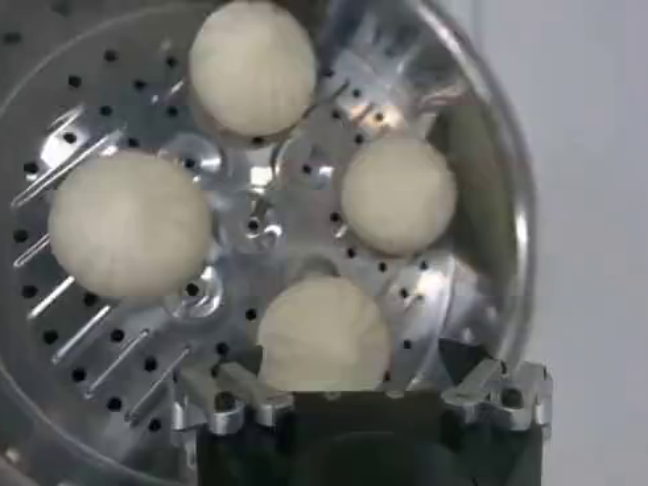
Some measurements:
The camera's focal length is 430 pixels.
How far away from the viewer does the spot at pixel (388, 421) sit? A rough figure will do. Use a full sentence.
Along the camera's viewing axis, the spot at pixel (388, 421) is 5 inches out.

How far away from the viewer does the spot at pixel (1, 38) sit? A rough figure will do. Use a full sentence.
Along the camera's viewing axis, the spot at pixel (1, 38) is 8 inches out.

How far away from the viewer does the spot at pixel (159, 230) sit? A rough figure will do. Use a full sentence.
Along the camera's viewing axis, the spot at pixel (159, 230) is 8 inches out.

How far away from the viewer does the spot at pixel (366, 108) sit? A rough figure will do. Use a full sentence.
Along the camera's viewing axis, the spot at pixel (366, 108) is 12 inches out.

